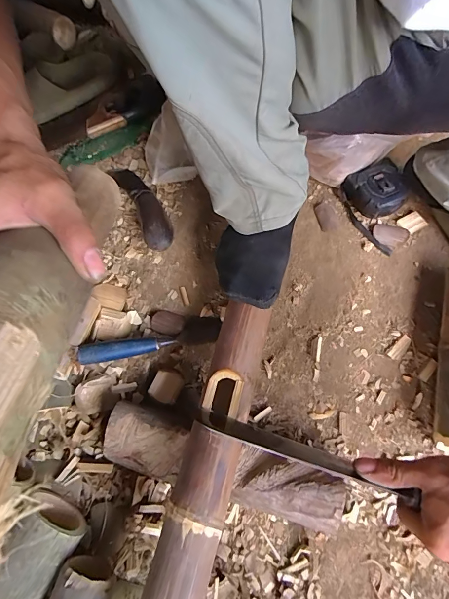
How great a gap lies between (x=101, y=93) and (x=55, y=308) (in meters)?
0.622

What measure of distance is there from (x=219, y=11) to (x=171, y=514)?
1.277 feet

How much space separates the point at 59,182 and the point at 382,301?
0.439 metres

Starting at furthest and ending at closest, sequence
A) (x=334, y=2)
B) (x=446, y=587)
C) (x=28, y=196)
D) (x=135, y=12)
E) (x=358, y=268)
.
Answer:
(x=358, y=268)
(x=446, y=587)
(x=334, y=2)
(x=28, y=196)
(x=135, y=12)

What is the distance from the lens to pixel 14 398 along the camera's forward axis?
0.146m

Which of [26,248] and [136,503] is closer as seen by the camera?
[26,248]

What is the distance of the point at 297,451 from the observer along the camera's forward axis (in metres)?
0.325

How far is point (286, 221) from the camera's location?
41.7cm

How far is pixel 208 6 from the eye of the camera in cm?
19.6

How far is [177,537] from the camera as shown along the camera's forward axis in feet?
1.014

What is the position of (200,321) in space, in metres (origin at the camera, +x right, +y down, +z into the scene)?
(-0.034, 0.031, 0.488)

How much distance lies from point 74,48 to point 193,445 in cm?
83.4

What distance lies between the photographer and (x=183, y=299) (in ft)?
1.665

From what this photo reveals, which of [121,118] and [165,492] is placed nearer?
[165,492]

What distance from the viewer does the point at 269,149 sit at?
0.359m

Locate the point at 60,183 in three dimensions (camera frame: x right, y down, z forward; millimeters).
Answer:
(-103, -72, 216)

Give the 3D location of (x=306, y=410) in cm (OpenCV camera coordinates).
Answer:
(10.4, 14.2, 44.0)

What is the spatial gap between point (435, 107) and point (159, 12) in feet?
1.005

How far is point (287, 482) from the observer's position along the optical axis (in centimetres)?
36.5

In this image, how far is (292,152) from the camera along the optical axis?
15.56 inches

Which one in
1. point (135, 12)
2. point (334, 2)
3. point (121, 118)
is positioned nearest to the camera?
point (135, 12)

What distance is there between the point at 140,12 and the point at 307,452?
1.156 ft
